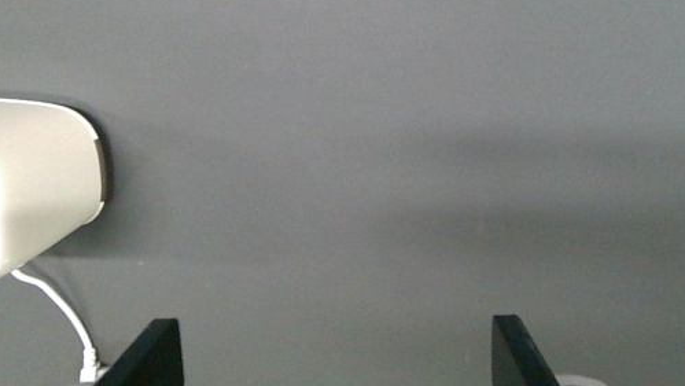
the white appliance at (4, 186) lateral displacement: 288 mm left
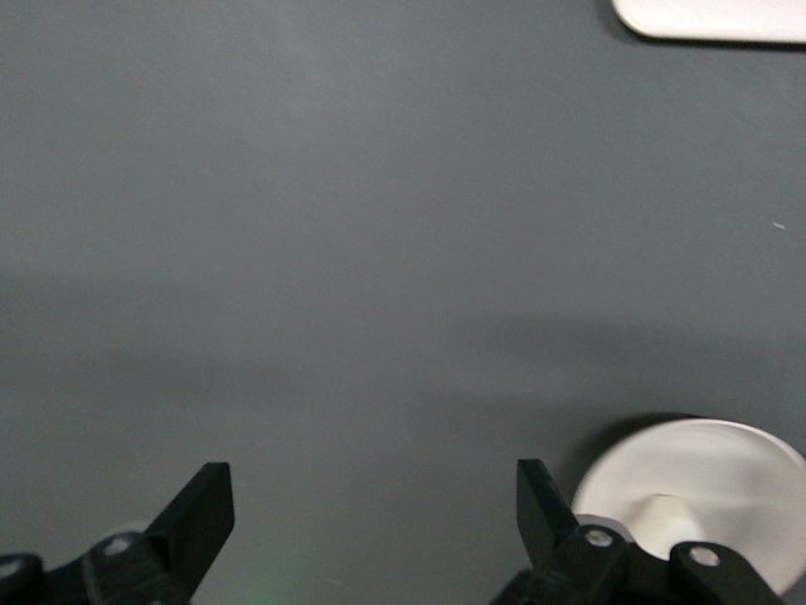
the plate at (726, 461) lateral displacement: 283 mm right
